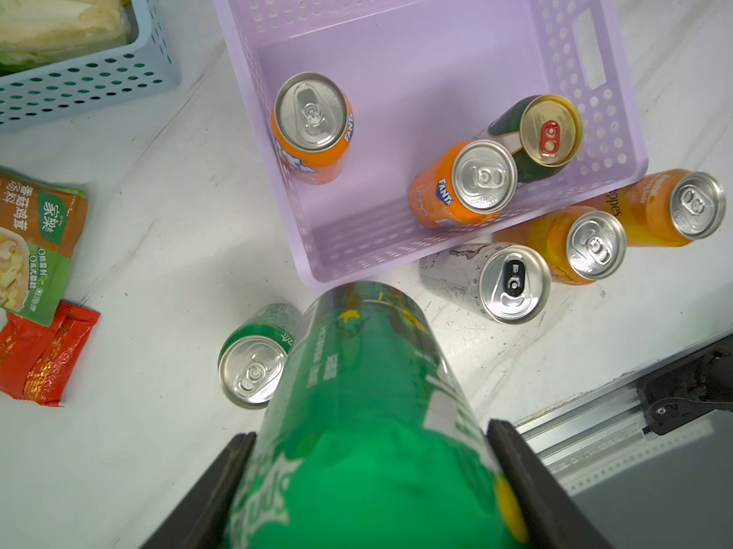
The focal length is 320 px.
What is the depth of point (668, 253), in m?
0.40
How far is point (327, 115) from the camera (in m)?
0.24
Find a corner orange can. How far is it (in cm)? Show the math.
Position in the image: (312, 110)
Opposite edges: (271, 115), (350, 139)
Size in pixels = √((350 - 271)² + (139 - 115)²) = 83 px
Actual size ≈ 6.1 cm
Depth = focal length · actual size / size in pixels = 320 · 6.1 / 83 = 23.5 cm
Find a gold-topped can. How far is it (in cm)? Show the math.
Position in the image: (540, 128)
Opposite edges: (512, 106), (562, 168)
Size in pixels = √((562 - 512)² + (168 - 106)²) = 80 px
Actual size ≈ 6.0 cm
Depth = focal length · actual size / size in pixels = 320 · 6.0 / 80 = 24.0 cm
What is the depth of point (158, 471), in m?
0.35
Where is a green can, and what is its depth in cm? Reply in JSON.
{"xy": [328, 499], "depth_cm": 5.3}
